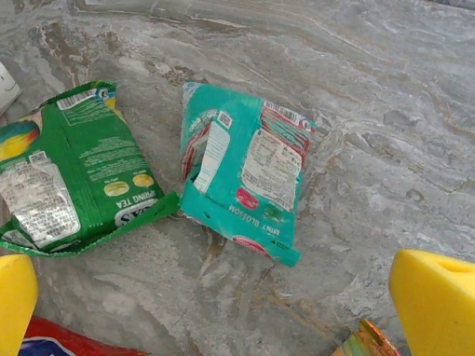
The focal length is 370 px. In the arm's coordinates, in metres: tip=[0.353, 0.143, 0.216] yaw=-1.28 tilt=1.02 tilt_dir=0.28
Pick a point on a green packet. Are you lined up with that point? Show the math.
Green packet: pixel (74, 181)
Where the gripper would land if lowered vertically: (210, 332)
Gap right in the picture ≈ -0.097 m
Gap up in the picture ≈ 0.094 m
Picture right, in the arm's axes = (cos(yaw), sin(yaw)) = (cos(-1.28), sin(-1.28)) = (0.287, -0.958)
Picture up, in the arm's axes = (-sin(yaw), cos(yaw)) = (0.958, 0.287)
Move = gap right × picture right + gap up × picture up = -0.097 × (0.287, -0.958) + 0.094 × (0.958, 0.287) = (0.062, 0.120) m
New position = tip + move = (0.353, 0.143) + (0.062, 0.120) = (0.415, 0.263) m
Distance to move = √(0.062² + 0.120²) = 0.135 m
Lined up (within 0.02 m)? 0.135 ≥ 0.02, so no
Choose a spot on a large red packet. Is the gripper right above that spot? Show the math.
Large red packet: pixel (46, 337)
Where the gripper would land if lowered vertically: (210, 332)
Gap right in the picture ≈ -0.100 m
Gap up in the picture ≈ -0.006 m
Picture right, in the arm's axes = (cos(yaw), sin(yaw)) = (cos(-1.28), sin(-1.28)) = (0.287, -0.958)
Picture up, in the arm's axes = (-sin(yaw), cos(yaw)) = (0.958, 0.287)
Move = gap right × picture right + gap up × picture up = -0.100 × (0.287, -0.958) + (-0.006) × (0.958, 0.287) = (-0.034, 0.094) m
New position = tip + move = (0.353, 0.143) + (-0.034, 0.094) = (0.319, 0.237) m
Distance to move = √((-0.034)² + 0.094²) = 0.100 m
Lined up (within 0.02 m)? 0.100 ≥ 0.02, so no
